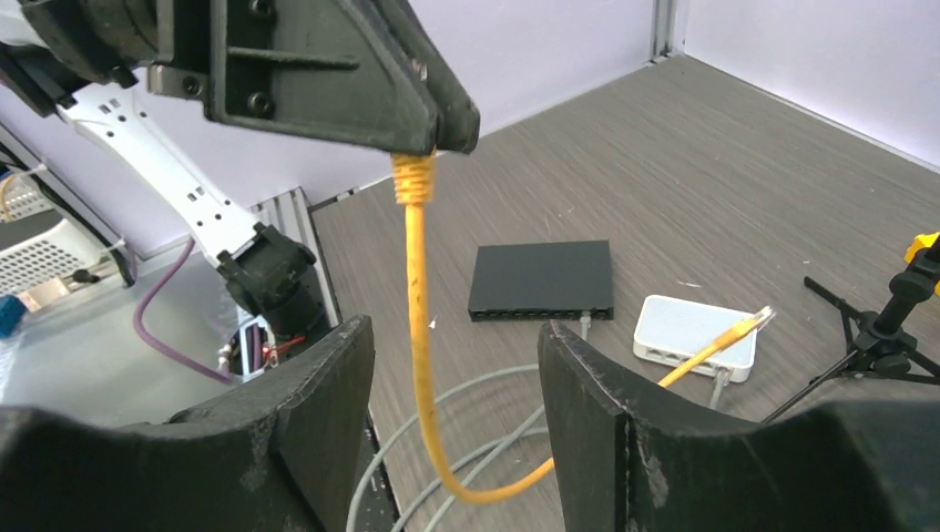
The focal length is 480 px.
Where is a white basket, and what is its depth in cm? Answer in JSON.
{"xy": [47, 257], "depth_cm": 74.2}
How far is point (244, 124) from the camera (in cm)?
15.7
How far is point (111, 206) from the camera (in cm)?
71.8
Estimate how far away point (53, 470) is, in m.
0.037
